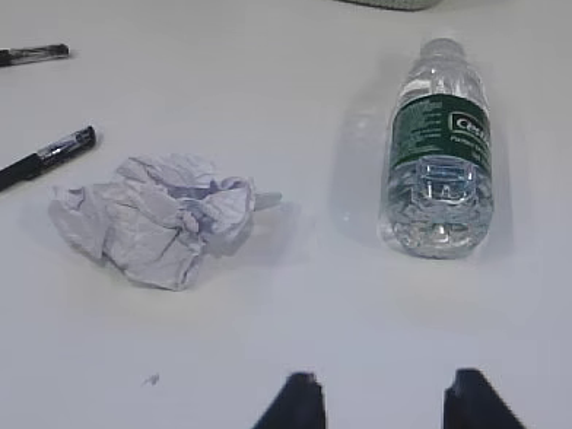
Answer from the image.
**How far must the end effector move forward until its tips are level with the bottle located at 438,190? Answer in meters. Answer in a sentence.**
The remaining forward travel before the fingers are even with the bottle located at 438,190 is 0.264m.

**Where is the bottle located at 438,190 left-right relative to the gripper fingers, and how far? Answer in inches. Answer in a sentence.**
The lateral move that lines the hand up with the bottle located at 438,190 is 1.4in right.

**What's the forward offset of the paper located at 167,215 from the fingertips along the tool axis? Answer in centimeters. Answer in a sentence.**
The gripper's remaining advance to be level with the paper located at 167,215 is 24.2cm.

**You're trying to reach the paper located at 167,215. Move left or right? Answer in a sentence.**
To line up with the paper located at 167,215, the gripper must shift left.

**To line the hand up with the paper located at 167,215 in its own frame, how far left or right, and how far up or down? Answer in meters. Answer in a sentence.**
The sideways and vertical offset from the gripper's axis to the paper located at 167,215 is 0.105m left and 0.066m down.

